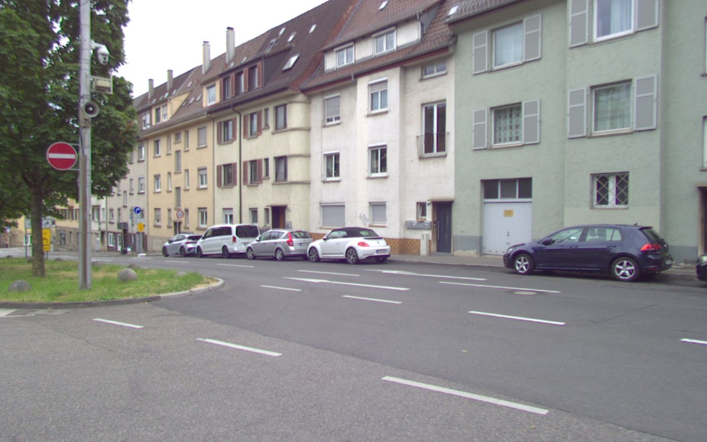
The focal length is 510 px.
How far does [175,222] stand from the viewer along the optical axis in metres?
41.0

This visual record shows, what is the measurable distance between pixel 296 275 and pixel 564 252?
7954 millimetres

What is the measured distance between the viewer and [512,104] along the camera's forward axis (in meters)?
20.1

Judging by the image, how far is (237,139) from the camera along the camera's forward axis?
33.3 meters

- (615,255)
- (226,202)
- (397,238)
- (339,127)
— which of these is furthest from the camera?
(226,202)

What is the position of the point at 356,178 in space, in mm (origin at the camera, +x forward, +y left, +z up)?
(25989, -132, 2125)

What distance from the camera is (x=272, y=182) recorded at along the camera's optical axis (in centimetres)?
3044

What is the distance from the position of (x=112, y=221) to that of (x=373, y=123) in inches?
1590

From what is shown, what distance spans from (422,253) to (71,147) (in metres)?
15.6

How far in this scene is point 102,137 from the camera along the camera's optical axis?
14307 mm

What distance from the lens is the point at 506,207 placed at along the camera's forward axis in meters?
20.6

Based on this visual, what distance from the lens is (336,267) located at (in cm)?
2014

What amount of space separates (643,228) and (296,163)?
1902 cm

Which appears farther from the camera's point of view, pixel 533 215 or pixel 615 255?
pixel 533 215

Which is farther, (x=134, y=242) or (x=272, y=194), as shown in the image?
(x=134, y=242)

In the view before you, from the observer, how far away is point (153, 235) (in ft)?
146

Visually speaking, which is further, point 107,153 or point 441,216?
point 441,216

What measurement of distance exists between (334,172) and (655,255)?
17.4m

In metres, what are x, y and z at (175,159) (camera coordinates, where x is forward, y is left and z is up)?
(41.18, 14.78, 4.97)

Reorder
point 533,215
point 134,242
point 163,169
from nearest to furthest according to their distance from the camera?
point 533,215 < point 163,169 < point 134,242

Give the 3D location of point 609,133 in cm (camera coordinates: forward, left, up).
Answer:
(1727, -828, 275)

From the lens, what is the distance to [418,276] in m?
15.5

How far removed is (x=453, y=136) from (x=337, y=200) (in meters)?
7.85
